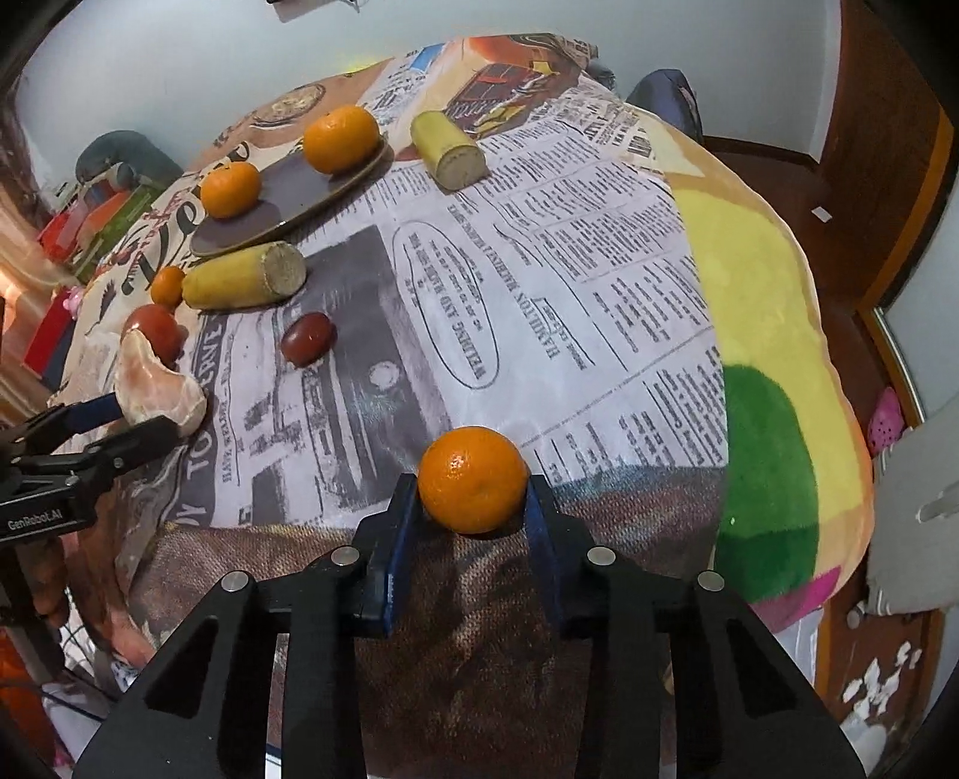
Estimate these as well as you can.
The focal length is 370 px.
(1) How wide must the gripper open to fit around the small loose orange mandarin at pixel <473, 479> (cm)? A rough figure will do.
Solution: 3cm
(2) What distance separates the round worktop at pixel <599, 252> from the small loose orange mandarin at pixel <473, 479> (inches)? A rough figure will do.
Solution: 5in
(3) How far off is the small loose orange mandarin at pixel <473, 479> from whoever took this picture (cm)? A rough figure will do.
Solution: 10cm
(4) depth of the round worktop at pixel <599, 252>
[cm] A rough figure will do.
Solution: 16cm
